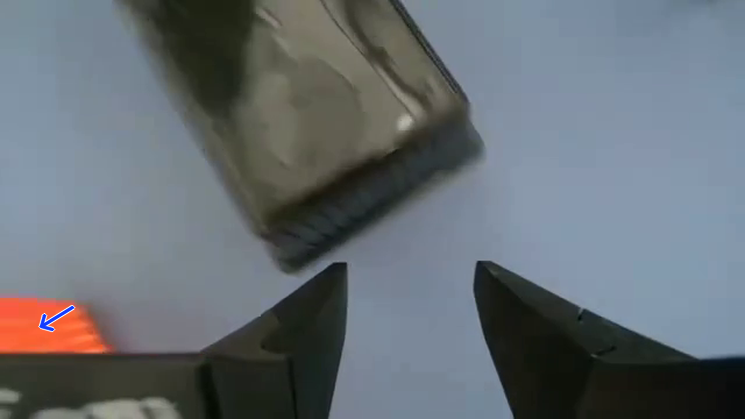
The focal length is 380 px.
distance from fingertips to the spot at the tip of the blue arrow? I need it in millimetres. around 161 mm
